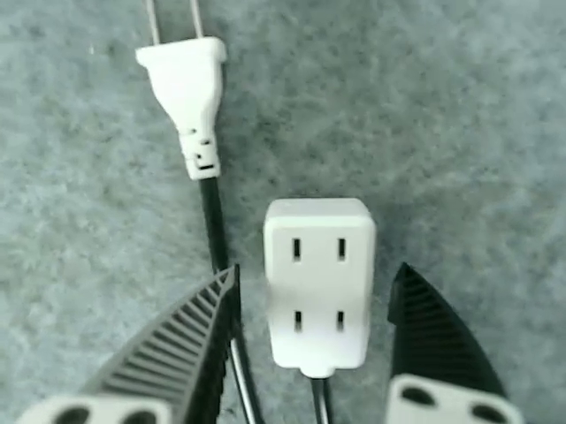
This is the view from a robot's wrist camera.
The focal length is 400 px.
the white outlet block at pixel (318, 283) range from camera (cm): 11.0
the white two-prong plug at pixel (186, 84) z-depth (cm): 11.4
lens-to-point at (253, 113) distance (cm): 12.6
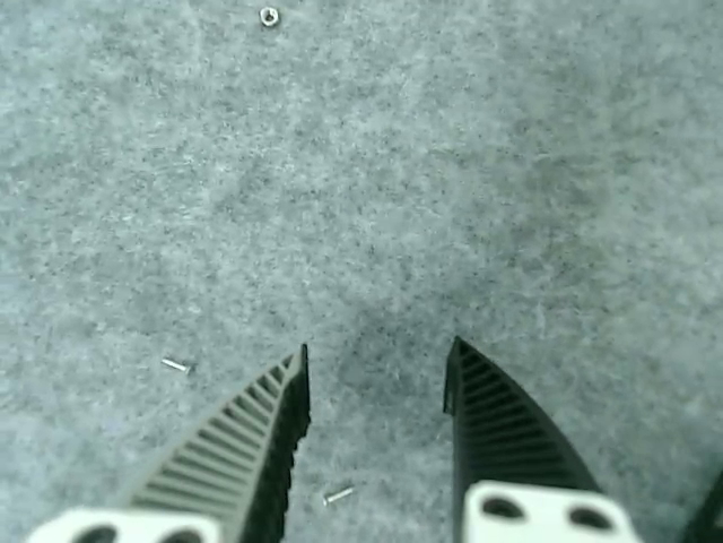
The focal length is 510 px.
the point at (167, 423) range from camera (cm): 14.9
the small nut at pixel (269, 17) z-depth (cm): 15.8
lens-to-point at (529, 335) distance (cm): 15.5
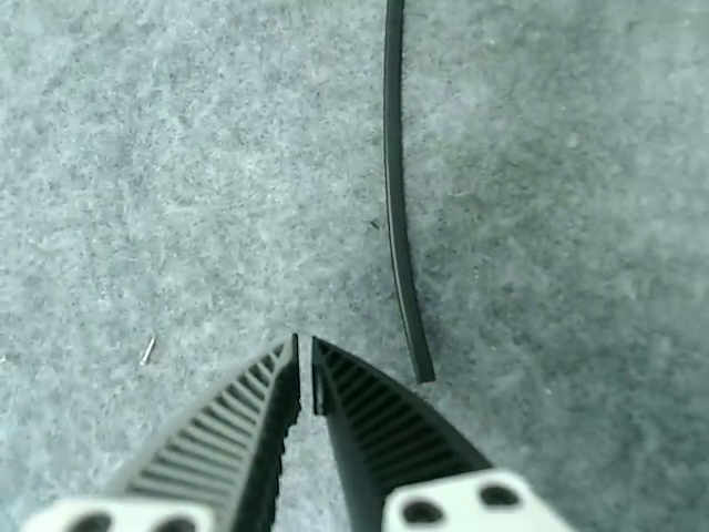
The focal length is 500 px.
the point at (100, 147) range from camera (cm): 18.0
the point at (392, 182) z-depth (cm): 15.5
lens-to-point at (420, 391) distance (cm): 14.8
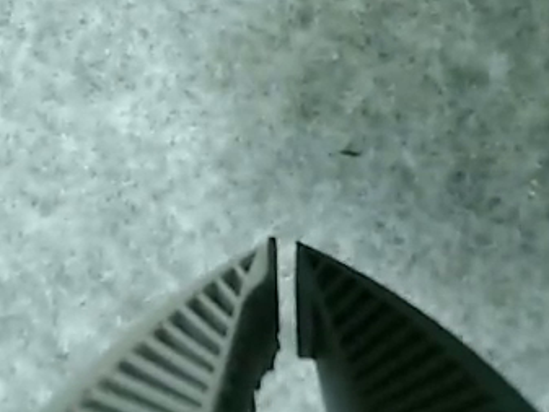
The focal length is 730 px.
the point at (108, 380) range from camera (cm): 9.6
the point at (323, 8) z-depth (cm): 13.4
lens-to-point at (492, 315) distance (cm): 13.2
